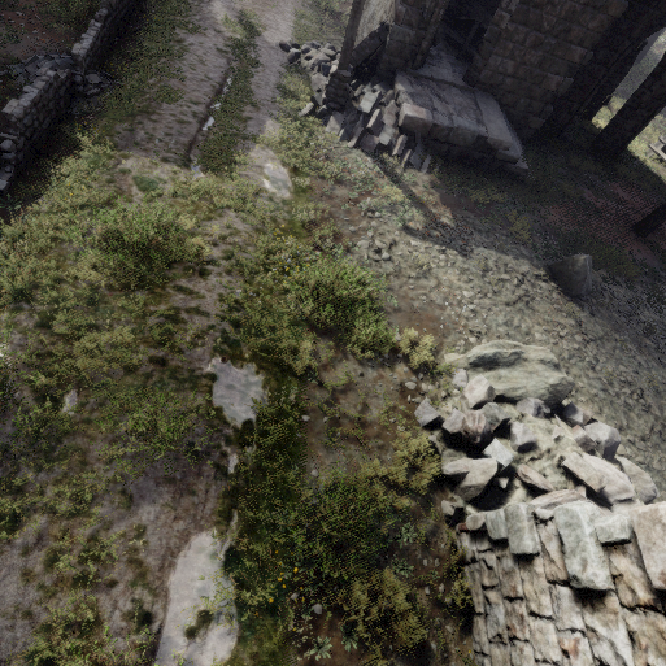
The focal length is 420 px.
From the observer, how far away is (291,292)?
25.9ft

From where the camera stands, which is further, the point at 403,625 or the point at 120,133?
the point at 120,133

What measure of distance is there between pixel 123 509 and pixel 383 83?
13154 mm

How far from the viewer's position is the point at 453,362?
25.6ft

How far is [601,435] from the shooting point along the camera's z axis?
710cm

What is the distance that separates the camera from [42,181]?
7955 millimetres

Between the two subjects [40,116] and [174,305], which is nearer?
[174,305]

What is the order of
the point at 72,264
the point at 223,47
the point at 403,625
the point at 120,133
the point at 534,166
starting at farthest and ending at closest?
1. the point at 534,166
2. the point at 223,47
3. the point at 120,133
4. the point at 72,264
5. the point at 403,625

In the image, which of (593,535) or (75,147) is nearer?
(593,535)

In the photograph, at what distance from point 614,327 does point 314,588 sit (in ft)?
31.8

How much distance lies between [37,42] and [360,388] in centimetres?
1158

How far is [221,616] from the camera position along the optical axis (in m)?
4.45

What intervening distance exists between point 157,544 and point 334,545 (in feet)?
7.14

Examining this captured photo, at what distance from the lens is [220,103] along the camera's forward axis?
11188 millimetres

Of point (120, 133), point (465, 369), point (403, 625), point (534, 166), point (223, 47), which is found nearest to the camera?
point (403, 625)

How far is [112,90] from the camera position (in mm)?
10344

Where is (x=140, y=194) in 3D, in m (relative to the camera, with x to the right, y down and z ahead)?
(-3.66, -2.62, 8.30)

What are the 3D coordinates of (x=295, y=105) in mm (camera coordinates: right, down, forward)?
(-1002, -6165, 11956)

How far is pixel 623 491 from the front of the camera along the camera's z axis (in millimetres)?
6283

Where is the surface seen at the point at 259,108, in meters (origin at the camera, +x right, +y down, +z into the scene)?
(-1.92, -5.84, 11.49)

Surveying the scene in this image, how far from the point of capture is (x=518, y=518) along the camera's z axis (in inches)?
177

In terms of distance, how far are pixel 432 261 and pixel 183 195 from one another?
553 cm

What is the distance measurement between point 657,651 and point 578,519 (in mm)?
1047
